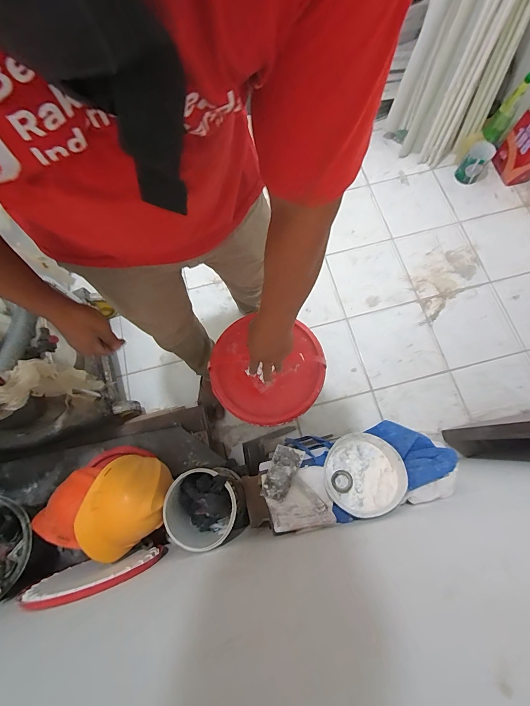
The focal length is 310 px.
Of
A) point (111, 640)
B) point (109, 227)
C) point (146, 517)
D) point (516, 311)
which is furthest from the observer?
point (516, 311)

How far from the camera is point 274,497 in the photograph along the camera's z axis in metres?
0.747

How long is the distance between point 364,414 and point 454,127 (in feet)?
4.401

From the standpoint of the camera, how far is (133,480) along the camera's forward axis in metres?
0.819

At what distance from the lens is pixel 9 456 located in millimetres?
1007

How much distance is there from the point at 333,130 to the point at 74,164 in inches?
8.03

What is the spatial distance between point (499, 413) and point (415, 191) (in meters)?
1.054

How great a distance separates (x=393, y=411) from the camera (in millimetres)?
1170

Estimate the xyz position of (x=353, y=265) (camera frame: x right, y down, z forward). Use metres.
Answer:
(0.363, -0.361, 1.291)

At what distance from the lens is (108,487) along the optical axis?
2.634 ft

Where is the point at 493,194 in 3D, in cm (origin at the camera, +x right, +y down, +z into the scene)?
(106.6, -74.0, 146.9)

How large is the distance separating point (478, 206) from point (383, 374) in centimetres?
98.2

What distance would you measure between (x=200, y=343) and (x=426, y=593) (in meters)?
0.830

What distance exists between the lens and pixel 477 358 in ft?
4.005

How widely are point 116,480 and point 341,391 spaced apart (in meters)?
0.806

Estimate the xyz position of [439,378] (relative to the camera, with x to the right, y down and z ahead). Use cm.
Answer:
(66.6, 9.7, 120.4)

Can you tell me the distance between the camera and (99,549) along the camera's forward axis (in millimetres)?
741

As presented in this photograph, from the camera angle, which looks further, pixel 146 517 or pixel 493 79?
pixel 493 79

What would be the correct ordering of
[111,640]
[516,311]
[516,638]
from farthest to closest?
[516,311], [111,640], [516,638]

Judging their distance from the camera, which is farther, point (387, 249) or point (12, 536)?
point (387, 249)

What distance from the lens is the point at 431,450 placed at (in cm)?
70.8

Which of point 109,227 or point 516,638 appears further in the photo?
point 516,638

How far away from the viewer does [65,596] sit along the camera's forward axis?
0.716 meters
